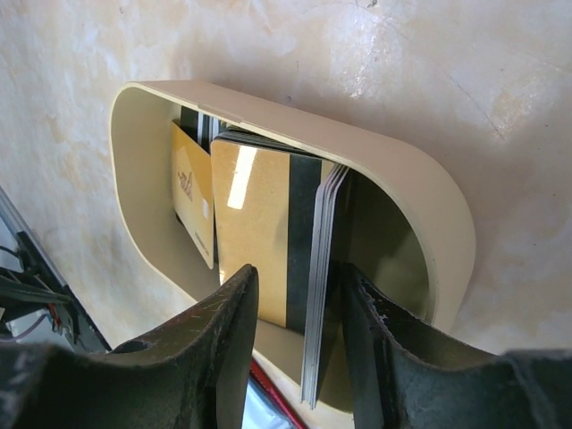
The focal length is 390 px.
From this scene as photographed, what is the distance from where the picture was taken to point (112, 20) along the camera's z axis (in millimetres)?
264

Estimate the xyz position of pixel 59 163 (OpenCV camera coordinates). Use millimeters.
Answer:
(-241, -55, 424)

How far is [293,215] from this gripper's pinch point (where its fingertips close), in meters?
0.021

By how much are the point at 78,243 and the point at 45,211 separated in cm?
10.2

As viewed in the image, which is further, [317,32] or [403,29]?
[317,32]

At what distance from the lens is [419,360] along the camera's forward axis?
59mm

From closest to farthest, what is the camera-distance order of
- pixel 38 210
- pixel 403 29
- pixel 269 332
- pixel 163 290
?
pixel 403 29, pixel 269 332, pixel 163 290, pixel 38 210

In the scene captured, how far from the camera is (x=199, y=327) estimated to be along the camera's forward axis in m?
0.085

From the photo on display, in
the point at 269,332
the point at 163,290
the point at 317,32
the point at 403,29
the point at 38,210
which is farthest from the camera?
the point at 38,210

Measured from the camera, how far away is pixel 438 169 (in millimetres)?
124

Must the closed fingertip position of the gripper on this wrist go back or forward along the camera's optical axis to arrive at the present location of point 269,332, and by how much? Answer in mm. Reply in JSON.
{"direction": "forward", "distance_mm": 30}

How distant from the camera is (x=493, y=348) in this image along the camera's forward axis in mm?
140

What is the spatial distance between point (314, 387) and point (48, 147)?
16.49 inches

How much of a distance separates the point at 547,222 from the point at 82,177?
0.390 metres

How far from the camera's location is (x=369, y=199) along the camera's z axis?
15.5cm

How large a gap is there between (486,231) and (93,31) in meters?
0.296

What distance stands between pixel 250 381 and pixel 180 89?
0.187m

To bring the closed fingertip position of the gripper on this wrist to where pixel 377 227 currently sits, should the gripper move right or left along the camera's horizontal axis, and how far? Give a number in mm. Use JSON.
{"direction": "right", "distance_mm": 32}

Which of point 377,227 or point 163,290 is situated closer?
point 377,227

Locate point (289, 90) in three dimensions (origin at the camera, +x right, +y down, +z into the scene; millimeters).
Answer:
(2, -56, 174)

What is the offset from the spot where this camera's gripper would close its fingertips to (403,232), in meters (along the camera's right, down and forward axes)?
(0.041, -0.014, 0.000)

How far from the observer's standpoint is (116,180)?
0.224 metres

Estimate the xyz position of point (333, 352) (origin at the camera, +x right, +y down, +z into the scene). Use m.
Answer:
(0.019, 0.055, 0.154)

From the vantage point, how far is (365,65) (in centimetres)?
14.5

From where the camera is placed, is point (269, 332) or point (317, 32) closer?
point (317, 32)

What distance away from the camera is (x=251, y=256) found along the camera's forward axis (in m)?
0.170

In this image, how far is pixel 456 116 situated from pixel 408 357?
3.69 inches
